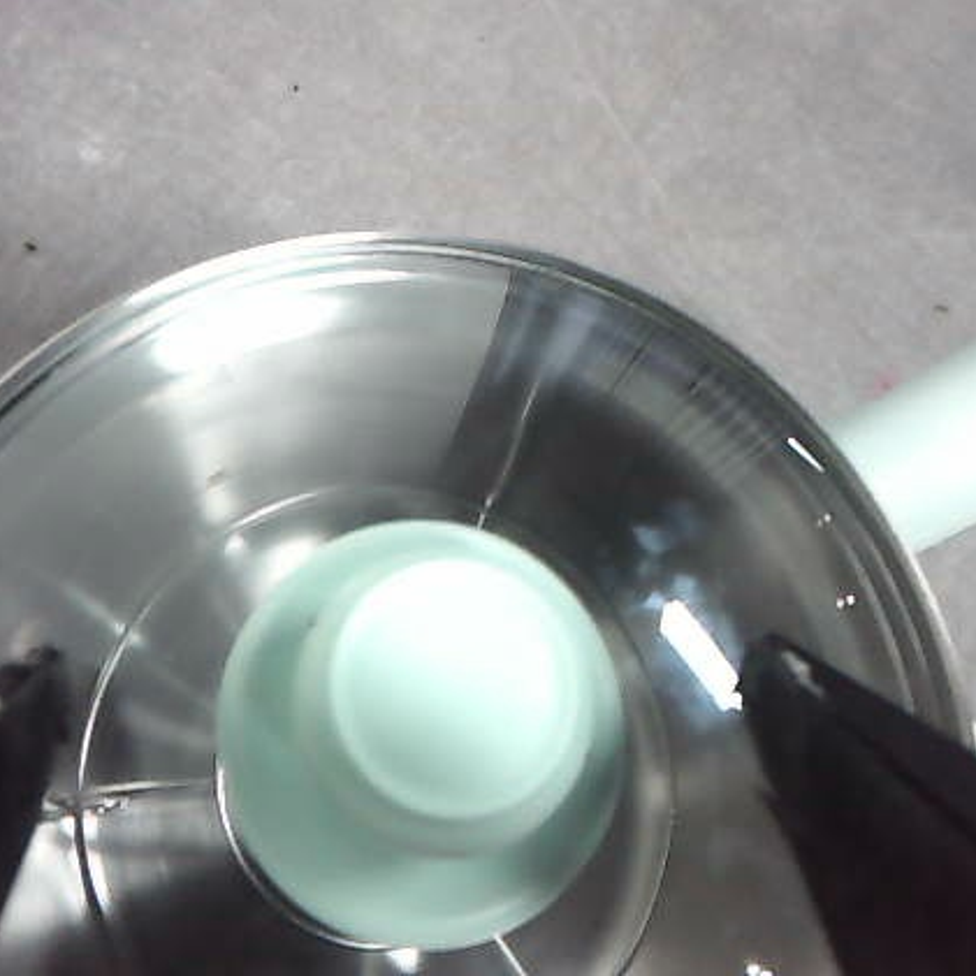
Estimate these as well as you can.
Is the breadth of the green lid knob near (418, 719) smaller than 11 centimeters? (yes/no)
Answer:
Yes.
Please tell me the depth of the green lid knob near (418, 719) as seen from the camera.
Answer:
0.104 meters from the camera.
